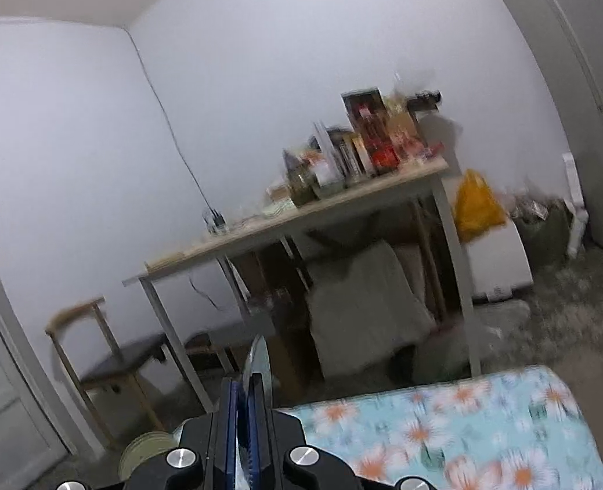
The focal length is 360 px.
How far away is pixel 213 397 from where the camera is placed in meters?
1.560

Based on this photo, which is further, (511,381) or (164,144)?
(164,144)

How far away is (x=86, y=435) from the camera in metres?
1.288

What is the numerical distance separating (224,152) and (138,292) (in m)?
1.162

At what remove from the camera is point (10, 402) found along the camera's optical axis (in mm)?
1183

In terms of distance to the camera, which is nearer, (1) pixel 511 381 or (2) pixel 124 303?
(1) pixel 511 381

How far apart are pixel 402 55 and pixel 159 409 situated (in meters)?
2.440

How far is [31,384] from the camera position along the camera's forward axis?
4.235 feet

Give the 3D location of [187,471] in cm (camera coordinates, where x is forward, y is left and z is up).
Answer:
(6.4, 2.4, -5.0)

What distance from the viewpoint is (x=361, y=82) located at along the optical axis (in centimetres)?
199.5

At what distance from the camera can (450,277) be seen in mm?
1596

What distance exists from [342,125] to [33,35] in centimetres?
215.0

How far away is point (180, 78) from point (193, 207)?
3.386 feet

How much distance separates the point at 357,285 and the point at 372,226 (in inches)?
21.24

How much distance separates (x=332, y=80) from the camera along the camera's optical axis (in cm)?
205.4

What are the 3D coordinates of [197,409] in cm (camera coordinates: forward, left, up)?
(155.0, 49.2, -79.6)

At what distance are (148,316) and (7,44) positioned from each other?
202.6 cm

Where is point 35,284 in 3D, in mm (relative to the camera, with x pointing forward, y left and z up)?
(1314, 1222, -141)

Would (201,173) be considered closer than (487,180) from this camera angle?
No

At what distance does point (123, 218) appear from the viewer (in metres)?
1.925

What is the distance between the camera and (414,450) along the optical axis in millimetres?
289

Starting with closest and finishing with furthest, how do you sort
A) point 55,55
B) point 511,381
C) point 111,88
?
point 511,381, point 55,55, point 111,88

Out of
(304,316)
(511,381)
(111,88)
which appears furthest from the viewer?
(111,88)
